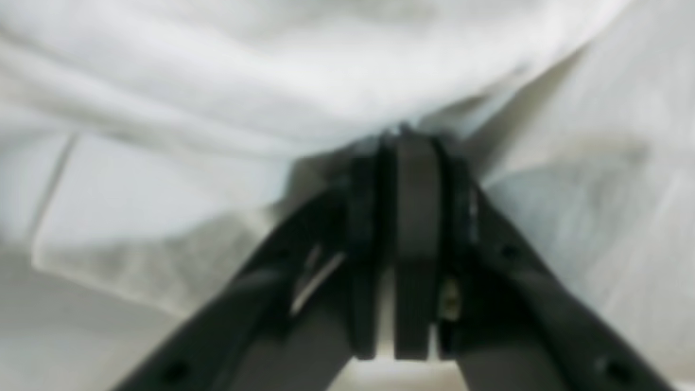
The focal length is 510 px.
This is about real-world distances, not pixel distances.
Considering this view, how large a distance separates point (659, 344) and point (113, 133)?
122 millimetres

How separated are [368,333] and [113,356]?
5.9 cm

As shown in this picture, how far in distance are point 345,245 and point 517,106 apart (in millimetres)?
50

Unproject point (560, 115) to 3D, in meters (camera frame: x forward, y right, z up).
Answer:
(0.106, 0.046, 0.017)

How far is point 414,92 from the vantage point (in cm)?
9.7

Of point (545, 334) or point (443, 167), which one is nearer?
point (545, 334)

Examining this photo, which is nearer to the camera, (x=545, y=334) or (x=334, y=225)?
(x=545, y=334)

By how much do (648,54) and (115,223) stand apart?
0.114m

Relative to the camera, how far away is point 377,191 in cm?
9.4

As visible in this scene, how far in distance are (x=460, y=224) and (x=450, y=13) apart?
1.61 inches

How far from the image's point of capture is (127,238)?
0.334ft

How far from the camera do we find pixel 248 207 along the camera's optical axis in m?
0.104

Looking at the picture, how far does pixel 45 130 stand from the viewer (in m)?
0.098

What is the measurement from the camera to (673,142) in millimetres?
104

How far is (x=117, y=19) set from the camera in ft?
0.289

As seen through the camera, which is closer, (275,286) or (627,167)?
(275,286)

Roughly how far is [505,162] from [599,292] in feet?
0.118

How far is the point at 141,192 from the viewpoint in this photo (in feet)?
0.334

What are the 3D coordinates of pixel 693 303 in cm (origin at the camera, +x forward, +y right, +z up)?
(10.8, 7.8, -2.4)

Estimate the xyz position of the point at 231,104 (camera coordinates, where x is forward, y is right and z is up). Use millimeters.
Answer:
(94, -20, 16)

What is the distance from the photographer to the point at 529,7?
3.83 inches
